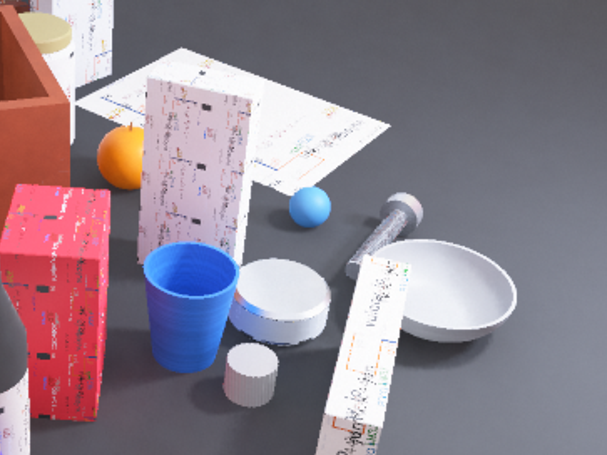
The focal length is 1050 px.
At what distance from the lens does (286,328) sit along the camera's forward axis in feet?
2.813

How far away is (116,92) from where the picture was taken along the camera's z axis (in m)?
1.215

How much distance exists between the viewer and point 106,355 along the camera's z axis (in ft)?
2.730

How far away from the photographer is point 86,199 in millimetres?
743

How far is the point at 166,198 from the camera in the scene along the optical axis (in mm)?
898

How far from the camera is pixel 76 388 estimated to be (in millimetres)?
748

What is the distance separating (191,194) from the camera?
0.891m

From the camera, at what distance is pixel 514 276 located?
1006mm

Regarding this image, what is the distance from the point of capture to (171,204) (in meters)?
0.901
